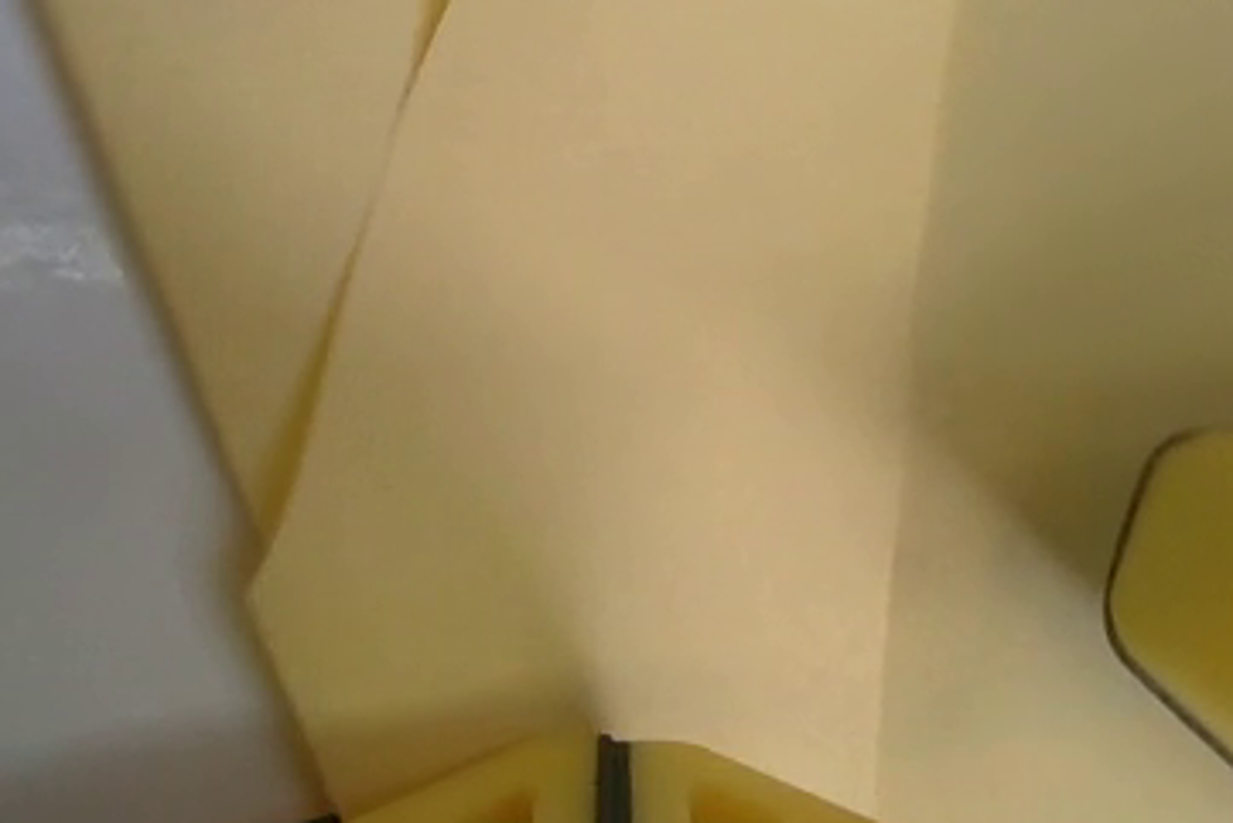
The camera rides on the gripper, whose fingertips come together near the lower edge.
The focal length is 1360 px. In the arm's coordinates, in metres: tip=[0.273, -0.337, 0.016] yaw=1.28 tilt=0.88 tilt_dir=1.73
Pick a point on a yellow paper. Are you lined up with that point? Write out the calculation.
Yellow paper: at (596, 496)
Going straight down, the gripper lands at: (547, 777)
Error right in the picture: about 0.000 m
Error up in the picture: about 0.022 m
Picture right, in the arm's axes = (cos(yaw), sin(yaw)) = (cos(1.28), sin(1.28)) = (0.287, 0.958)
Picture up, in the arm's axes = (-sin(yaw), cos(yaw)) = (-0.958, 0.287)
Move = error right * picture right + error up * picture up = 0.000 * (0.287, 0.958) + 0.022 * (-0.958, 0.287) = (-0.021, 0.006) m
New position = tip + move = (0.273, -0.337) + (-0.021, 0.006) = (0.252, -0.331) m
Length of the move = sqrt((-0.021)^2 + 0.006^2) = 0.022 m
Lined up (within 0.02 m)? 0.022 >= 0.02, so no
